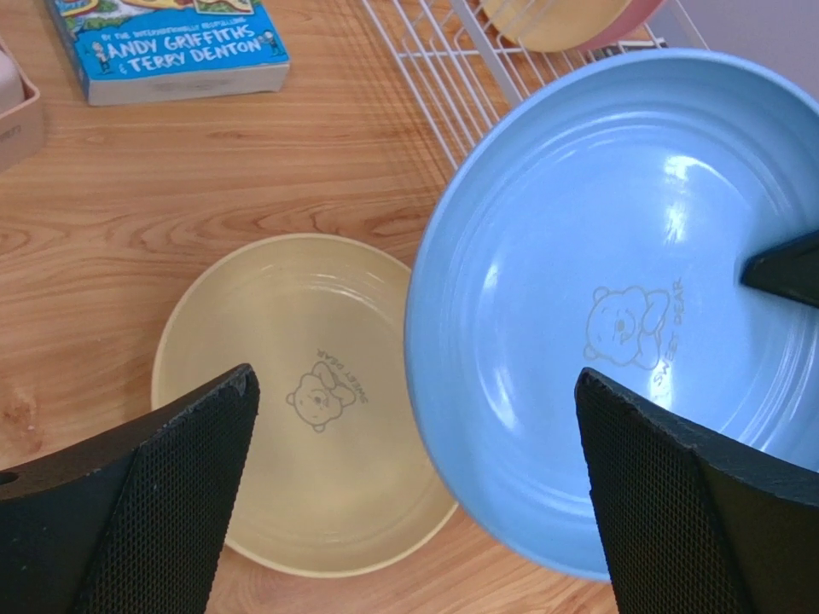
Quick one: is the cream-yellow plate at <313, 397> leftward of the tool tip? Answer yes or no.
Yes
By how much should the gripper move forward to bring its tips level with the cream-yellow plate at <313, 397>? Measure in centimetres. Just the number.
9.6
